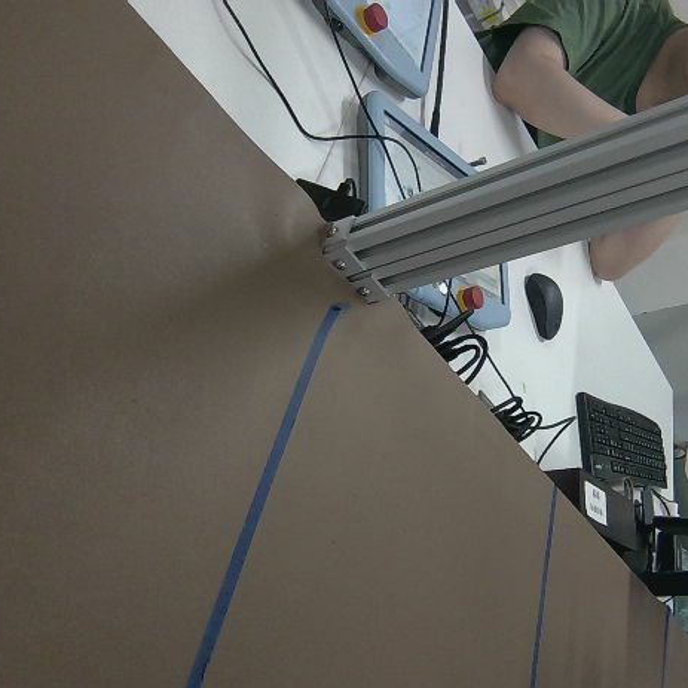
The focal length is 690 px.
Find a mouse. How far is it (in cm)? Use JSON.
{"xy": [543, 293], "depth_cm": 108.6}
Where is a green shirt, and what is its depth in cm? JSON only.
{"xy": [612, 37], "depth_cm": 124.5}
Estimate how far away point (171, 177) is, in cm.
42.1
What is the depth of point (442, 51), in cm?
96.0
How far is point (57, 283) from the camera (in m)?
0.349
